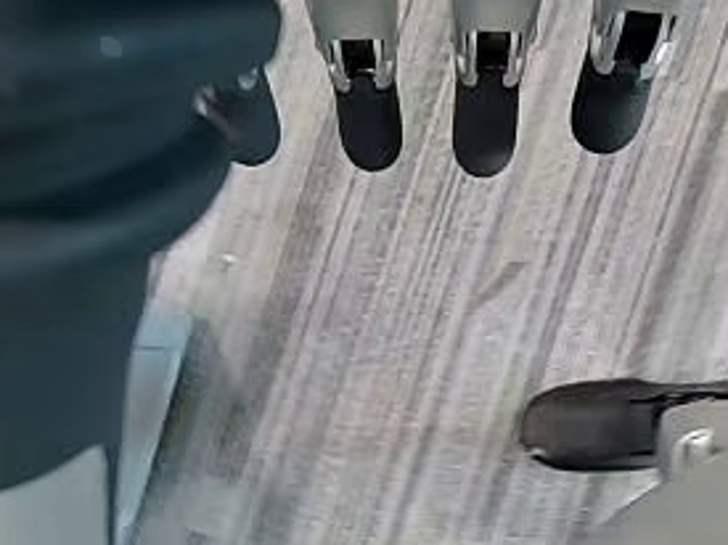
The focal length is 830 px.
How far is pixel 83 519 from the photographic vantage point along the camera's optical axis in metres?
0.07

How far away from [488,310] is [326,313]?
118mm

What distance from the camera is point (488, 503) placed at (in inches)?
22.57

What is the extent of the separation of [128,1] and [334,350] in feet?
1.84

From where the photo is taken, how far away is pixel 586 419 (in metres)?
0.55

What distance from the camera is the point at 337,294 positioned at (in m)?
0.61

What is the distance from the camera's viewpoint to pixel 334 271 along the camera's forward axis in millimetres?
614

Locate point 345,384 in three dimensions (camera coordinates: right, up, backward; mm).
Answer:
(-14, -82, -604)

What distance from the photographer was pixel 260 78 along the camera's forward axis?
0.15 metres

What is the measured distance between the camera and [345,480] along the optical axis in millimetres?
597

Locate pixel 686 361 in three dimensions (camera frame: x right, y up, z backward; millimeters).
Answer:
(224, -61, -562)

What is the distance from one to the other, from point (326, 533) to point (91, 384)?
56.5 centimetres

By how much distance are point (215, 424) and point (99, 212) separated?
1.922 feet

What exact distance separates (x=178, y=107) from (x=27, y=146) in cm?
1.2

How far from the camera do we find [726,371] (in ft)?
1.83

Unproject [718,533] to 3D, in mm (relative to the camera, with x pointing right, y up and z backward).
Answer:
(88, -64, -197)

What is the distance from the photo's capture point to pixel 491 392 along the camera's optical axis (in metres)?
0.58
